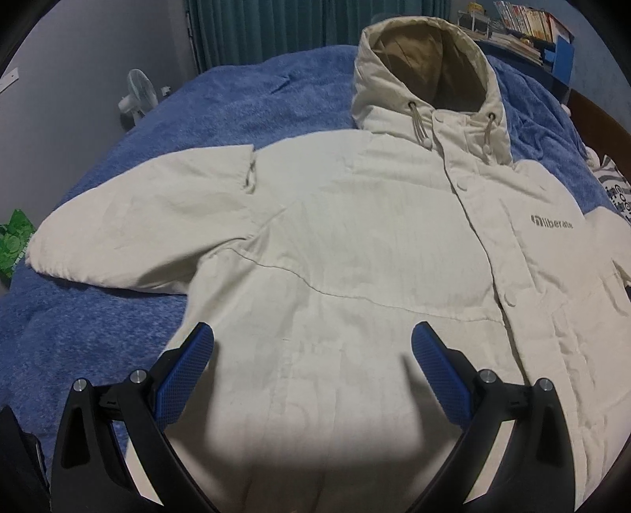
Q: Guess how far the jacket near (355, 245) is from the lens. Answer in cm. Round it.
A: Its depth is about 19 centimeters.
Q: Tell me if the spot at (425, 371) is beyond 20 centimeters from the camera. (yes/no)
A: No.
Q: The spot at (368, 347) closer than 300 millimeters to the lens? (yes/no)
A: Yes.
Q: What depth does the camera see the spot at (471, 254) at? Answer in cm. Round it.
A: Close to 19 centimeters.
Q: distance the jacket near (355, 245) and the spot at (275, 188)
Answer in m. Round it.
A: Roughly 0.10 meters.
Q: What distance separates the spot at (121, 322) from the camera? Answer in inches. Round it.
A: Estimated at 5 inches.
